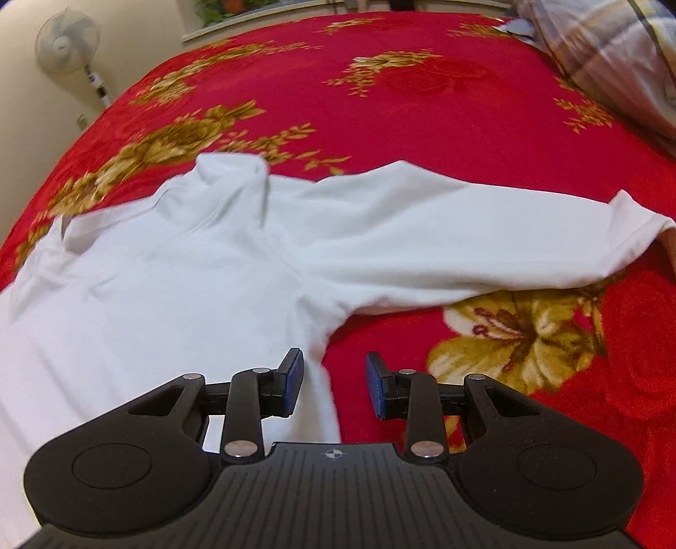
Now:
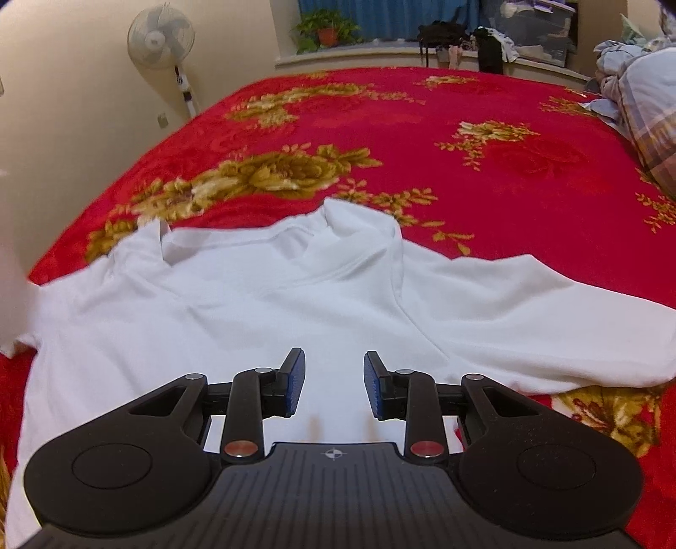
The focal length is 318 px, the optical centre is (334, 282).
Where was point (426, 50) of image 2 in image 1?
[333, 0]
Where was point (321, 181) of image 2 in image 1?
[205, 141]
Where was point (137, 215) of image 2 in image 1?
[52, 217]
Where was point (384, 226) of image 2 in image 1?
[249, 165]
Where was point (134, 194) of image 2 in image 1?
[51, 199]
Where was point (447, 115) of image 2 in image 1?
[342, 54]
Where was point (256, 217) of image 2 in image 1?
[145, 190]
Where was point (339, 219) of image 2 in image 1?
[209, 170]
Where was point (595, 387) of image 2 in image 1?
[503, 292]
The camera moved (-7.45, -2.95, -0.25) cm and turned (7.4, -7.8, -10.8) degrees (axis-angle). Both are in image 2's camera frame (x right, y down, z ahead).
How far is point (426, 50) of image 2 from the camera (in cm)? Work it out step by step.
In image 1: (333, 0)
Lens distortion: too large to triangulate
Depth by eye: about 139.4 cm
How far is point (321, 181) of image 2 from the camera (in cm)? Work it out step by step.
In image 1: (205, 141)
Lens distortion: too large to triangulate
Depth by eye: about 45.1 cm
